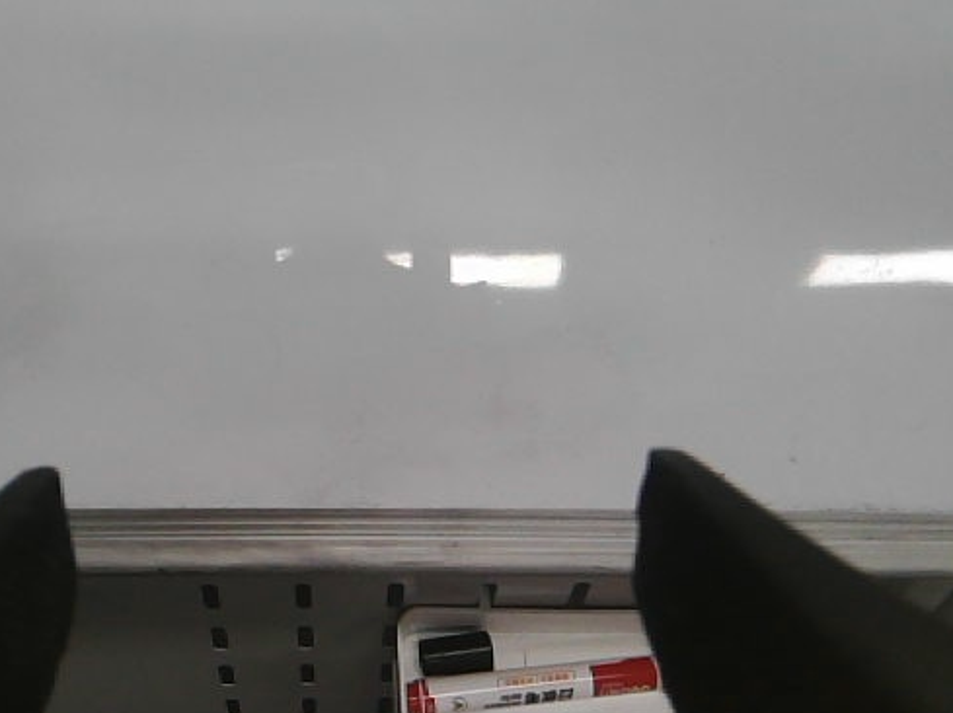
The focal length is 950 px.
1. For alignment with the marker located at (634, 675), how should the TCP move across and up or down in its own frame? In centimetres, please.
Move the gripper 12 cm right and 23 cm down.
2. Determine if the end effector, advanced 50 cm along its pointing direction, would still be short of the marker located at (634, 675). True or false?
false
